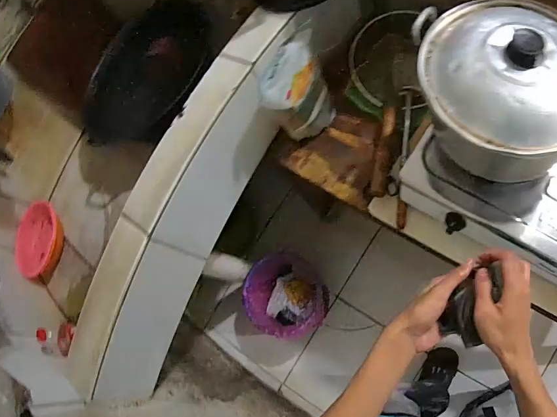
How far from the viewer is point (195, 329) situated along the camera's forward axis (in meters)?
1.42

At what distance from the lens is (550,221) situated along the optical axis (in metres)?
0.63

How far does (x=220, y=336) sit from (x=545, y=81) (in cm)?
137.2

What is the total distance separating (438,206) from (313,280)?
2.307 feet

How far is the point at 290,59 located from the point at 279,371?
1077 mm

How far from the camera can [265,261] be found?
1345 mm

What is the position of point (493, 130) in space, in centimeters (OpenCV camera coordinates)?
(29.8, -11.7, 50.8)

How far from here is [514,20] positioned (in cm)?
50.7

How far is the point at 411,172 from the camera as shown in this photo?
0.76 meters

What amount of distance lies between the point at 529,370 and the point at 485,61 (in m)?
0.43

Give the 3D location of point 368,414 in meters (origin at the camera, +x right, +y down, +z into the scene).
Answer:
(0.091, 0.241, 0.420)

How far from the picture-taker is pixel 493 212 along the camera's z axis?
2.559 ft

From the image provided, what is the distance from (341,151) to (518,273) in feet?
1.96

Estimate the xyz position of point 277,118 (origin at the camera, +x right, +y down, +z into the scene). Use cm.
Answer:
(-1.0, -20.6, 93.1)

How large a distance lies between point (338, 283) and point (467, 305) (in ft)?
3.29

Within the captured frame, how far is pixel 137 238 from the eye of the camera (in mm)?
776

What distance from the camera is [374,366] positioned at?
0.43 meters

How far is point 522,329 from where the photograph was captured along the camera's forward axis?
14.65 inches
